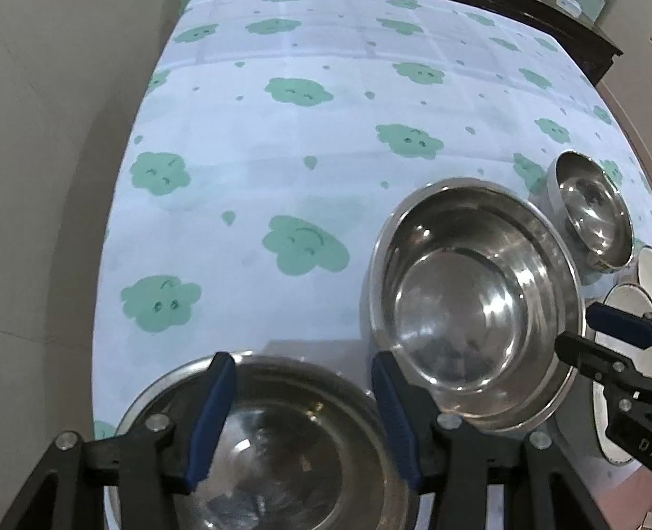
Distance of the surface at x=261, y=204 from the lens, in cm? Roughly 25.6 cm
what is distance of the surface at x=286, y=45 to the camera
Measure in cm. Roughly 33.3 cm
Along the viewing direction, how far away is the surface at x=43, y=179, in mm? Roughly 378 mm
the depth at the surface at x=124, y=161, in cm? Roughly 26.2 cm
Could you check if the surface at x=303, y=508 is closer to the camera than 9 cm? No
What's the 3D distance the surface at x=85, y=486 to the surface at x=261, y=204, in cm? Roughly 23.2 cm
